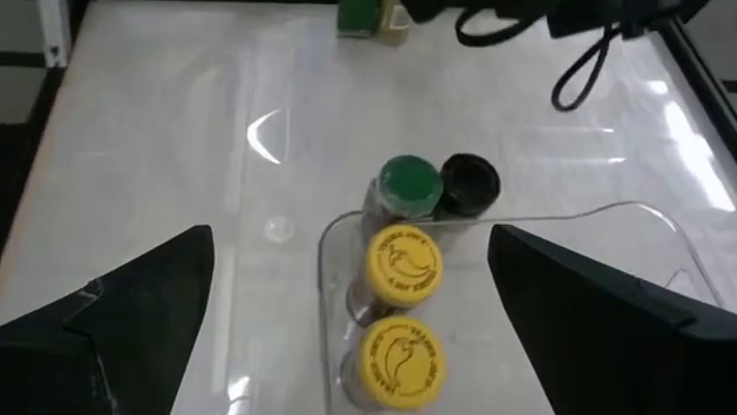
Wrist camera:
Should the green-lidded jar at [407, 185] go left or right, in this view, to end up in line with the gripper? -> Left
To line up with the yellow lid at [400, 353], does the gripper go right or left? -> Right
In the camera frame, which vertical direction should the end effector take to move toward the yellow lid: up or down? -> Down
